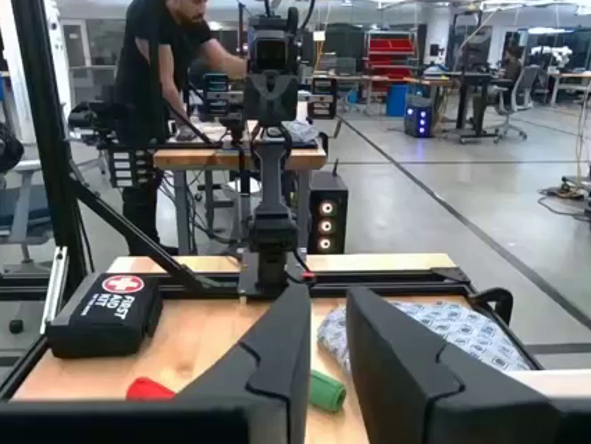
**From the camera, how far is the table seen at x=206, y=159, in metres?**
Approx. 2.004 m.

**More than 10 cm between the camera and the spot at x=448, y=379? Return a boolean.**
False

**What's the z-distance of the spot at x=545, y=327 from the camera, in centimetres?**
Approx. 225.9 cm.

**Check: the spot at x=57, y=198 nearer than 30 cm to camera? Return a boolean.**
False

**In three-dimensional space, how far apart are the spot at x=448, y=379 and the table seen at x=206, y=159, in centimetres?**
Approx. 200.8 cm.

